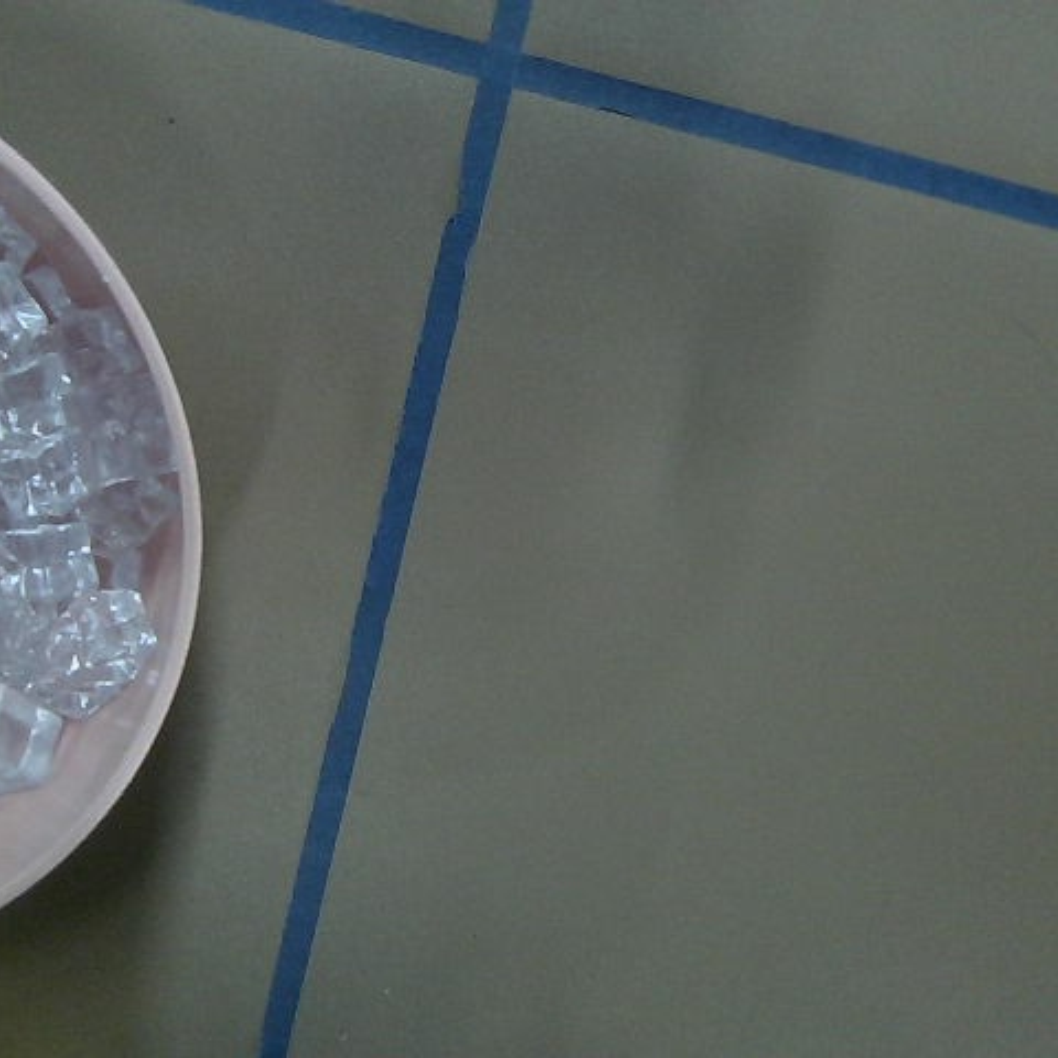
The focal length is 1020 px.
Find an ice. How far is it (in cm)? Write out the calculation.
Pixel: (40, 560)
Opposite edges: (38, 525), (51, 601)
Span in pixels = √((51 − 38)² + (601 − 525)²) = 77 px
Actual span ≈ 2.0 cm
Distance = focal length × actual span ÷ span in pixels = 1020 × 2.0 ÷ 77 = 26.5 cm
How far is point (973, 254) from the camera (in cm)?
31.3
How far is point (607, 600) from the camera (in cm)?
32.2
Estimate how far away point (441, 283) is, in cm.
30.6
